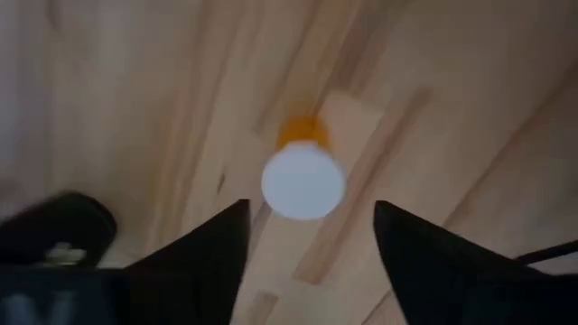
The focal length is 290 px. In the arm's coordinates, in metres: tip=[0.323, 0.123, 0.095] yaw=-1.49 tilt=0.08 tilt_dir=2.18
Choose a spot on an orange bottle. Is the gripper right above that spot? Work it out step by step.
Orange bottle: pixel (302, 176)
Spot straight below the gripper: (317, 172)
Gap right in the picture ≈ -0.007 m
Gap up in the picture ≈ -0.001 m
Picture right, in the arm's axes = (cos(yaw), sin(yaw)) = (cos(-1.49), sin(-1.49)) = (0.081, -0.997)
Picture up, in the arm's axes = (-sin(yaw), cos(yaw)) = (0.997, 0.081)
Move = gap right × picture right + gap up × picture up = -0.007 × (0.081, -0.997) + (-0.001) × (0.997, 0.081) = (-0.002, 0.007) m
Target = tip + move = (0.323, 0.123) + (-0.002, 0.007) = (0.321, 0.130) m
Distance to move = √((-0.002)² + 0.007²) = 0.007 m
Lined up (within 0.02 m)? 0.007 < 0.02, so yes
